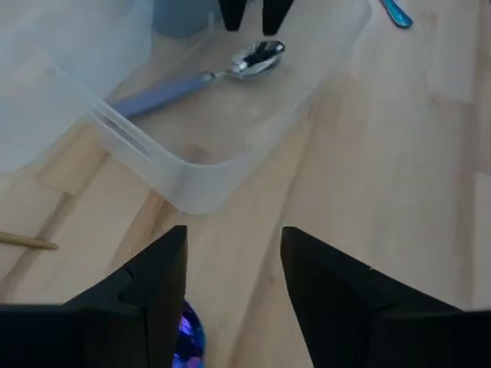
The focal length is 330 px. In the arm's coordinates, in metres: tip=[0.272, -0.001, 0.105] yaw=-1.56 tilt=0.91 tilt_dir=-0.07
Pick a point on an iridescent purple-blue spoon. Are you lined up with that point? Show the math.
Iridescent purple-blue spoon: at (187, 332)
Where the gripper would land if it went straight down: (207, 312)
Gap right in the picture ≈ -0.012 m
Gap up in the picture ≈ -0.013 m
Picture right, in the arm's axes = (cos(yaw), sin(yaw)) = (cos(-1.56), sin(-1.56)) = (0.011, -1.000)
Picture up, in the arm's axes = (-sin(yaw), cos(yaw)) = (1.000, 0.011)
Move = gap right × picture right + gap up × picture up = -0.012 × (0.011, -1.000) + (-0.013) × (1.000, 0.011) = (-0.013, 0.012) m
Target = tip + move = (0.272, -0.001) + (-0.013, 0.012) = (0.259, 0.011) m
Distance to move = √((-0.013)² + 0.012²) = 0.018 m
Lined up (within 0.02 m)? 0.018 < 0.02, so yes
